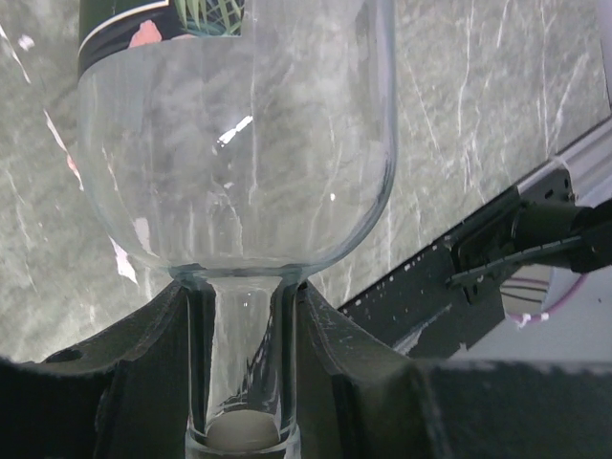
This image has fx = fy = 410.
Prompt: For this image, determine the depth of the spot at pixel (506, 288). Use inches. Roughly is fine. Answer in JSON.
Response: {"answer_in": 18}

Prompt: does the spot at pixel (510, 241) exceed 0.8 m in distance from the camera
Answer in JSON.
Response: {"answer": false}

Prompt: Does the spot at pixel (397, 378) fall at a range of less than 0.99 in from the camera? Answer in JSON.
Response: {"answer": false}

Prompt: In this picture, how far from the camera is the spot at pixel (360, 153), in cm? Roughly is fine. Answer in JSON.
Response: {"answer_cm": 12}

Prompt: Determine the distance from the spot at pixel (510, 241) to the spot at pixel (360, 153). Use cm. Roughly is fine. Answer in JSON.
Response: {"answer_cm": 38}

